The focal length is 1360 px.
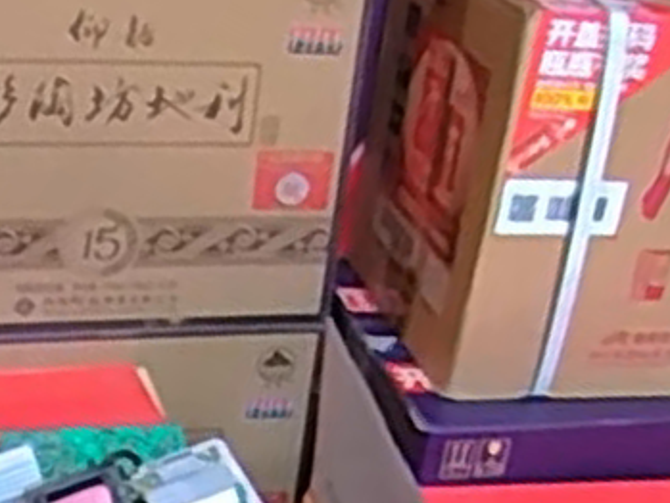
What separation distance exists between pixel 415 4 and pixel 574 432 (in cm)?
33.6

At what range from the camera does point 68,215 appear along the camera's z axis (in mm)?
991

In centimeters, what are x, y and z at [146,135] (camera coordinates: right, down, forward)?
(-13.7, -8.5, 98.7)

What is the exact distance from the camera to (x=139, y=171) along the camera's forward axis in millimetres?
994

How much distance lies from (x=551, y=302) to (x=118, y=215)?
0.321m

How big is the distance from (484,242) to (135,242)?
10.48 inches

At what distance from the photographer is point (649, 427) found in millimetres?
1005

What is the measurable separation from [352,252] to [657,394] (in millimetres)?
283

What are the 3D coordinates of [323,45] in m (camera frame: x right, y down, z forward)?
(-0.009, -0.150, 1.001)

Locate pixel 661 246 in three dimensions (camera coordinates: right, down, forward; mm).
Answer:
(226, -3, 974)

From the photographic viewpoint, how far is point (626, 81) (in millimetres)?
902

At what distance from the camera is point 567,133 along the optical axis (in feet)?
2.960

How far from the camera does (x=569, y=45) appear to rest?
88.3 cm

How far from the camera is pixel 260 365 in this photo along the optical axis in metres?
1.100

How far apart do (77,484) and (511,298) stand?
37.6 centimetres

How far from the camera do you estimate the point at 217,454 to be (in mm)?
762

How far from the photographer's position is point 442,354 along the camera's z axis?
99.5 cm

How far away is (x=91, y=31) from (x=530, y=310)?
36.5 centimetres

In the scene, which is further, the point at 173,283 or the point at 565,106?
the point at 173,283
